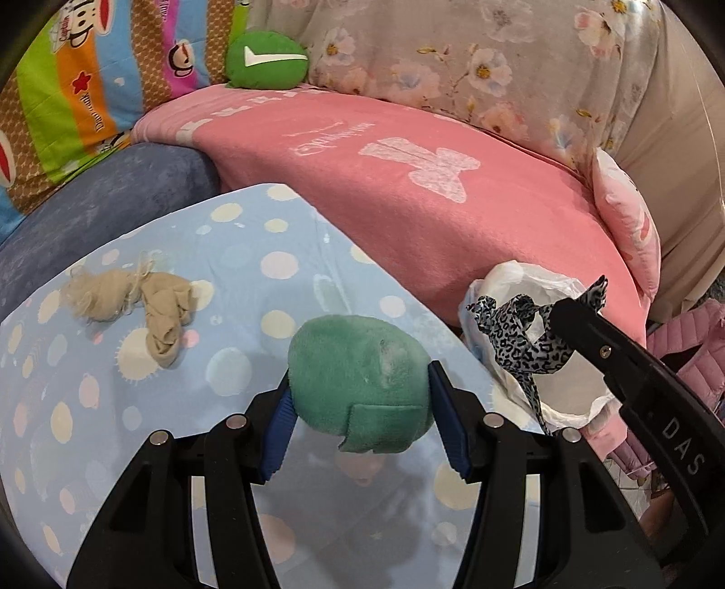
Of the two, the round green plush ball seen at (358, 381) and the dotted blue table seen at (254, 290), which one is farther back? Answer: dotted blue table
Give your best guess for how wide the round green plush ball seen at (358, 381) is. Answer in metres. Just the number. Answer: 0.053
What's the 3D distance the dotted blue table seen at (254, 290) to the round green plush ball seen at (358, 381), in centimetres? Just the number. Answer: 23.2
